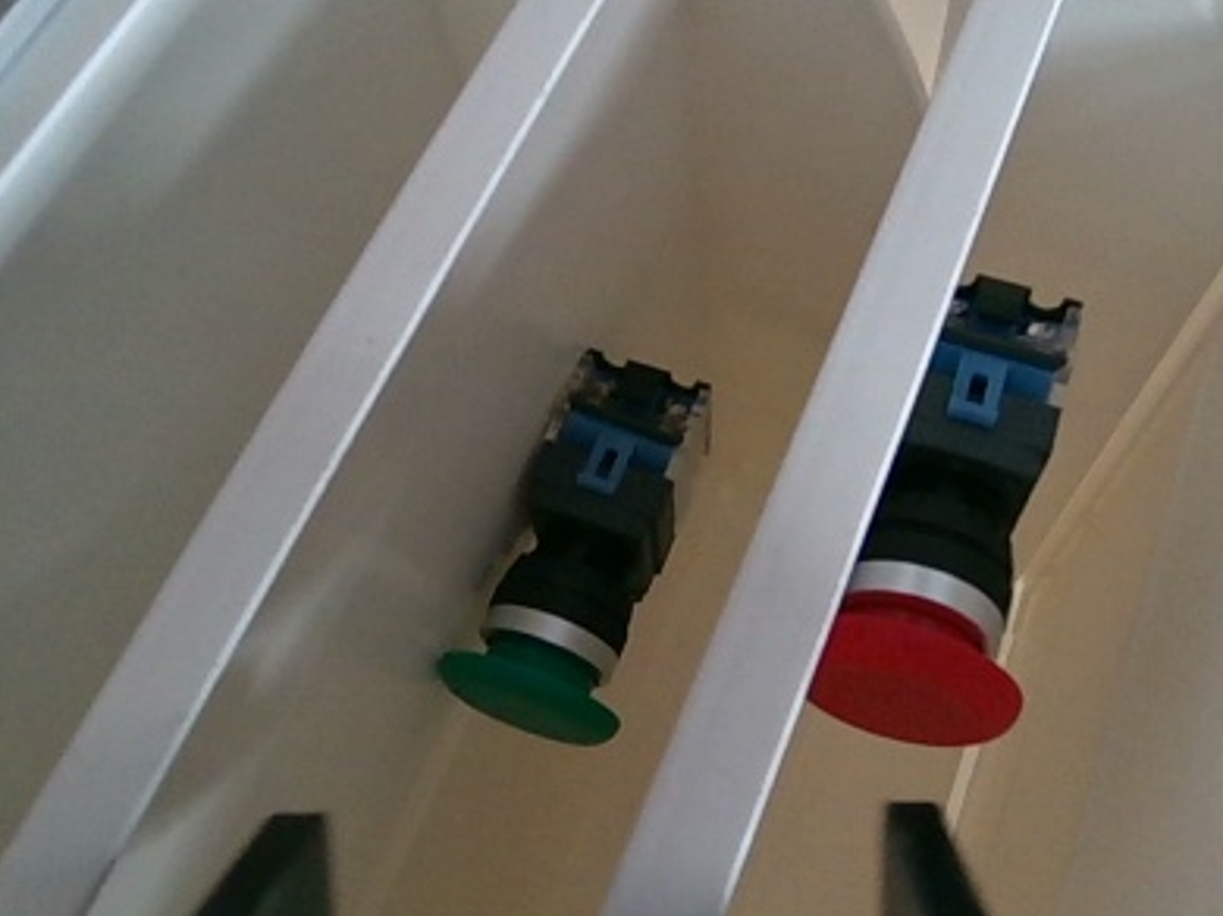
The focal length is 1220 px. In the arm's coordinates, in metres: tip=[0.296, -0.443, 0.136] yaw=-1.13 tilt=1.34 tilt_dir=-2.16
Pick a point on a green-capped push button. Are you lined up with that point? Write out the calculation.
Green-capped push button: pixel (569, 559)
Spot straight below the gripper: (289, 707)
Gap right in the picture ≈ 0.053 m
Gap up in the picture ≈ -0.055 m (as if seen from straight overhead; perspective puts the point's pixel above the landing spot)
Picture right, in the arm's axes = (cos(yaw), sin(yaw)) = (cos(-1.13), sin(-1.13)) = (0.427, -0.904)
Picture up, in the arm's axes = (-sin(yaw), cos(yaw)) = (0.904, 0.427)
Move = gap right × picture right + gap up × picture up = 0.053 × (0.427, -0.904) + (-0.055) × (0.904, 0.427) = (-0.027, -0.071) m
Goal = tip + move = (0.296, -0.443) + (-0.027, -0.071) = (0.269, -0.514) m
Length of the move = √((-0.027)² + (-0.071)²) = 0.076 m
Lined up (within 0.02 m)? 0.076 ≥ 0.02, so no
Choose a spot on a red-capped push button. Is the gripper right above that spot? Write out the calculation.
Red-capped push button: pixel (945, 569)
Spot straight below the gripper: (289, 707)
Gap right in the picture ≈ 0.063 m
Gap up in the picture ≈ -0.014 m (as if seen from straight overhead; perspective puts the point's pixel above the landing spot)
Picture right, in the arm's axes = (cos(yaw), sin(yaw)) = (cos(-1.13), sin(-1.13)) = (0.427, -0.904)
Picture up, in the arm's axes = (-sin(yaw), cos(yaw)) = (0.904, 0.427)
Move = gap right × picture right + gap up × picture up = 0.063 × (0.427, -0.904) + (-0.014) × (0.904, 0.427) = (0.014, -0.063) m
Goal = tip + move = (0.296, -0.443) + (0.014, -0.063) = (0.310, -0.506) m
Length of the move = √(0.014² + (-0.063)²) = 0.065 m
Lined up (within 0.02 m)? 0.065 ≥ 0.02, so no
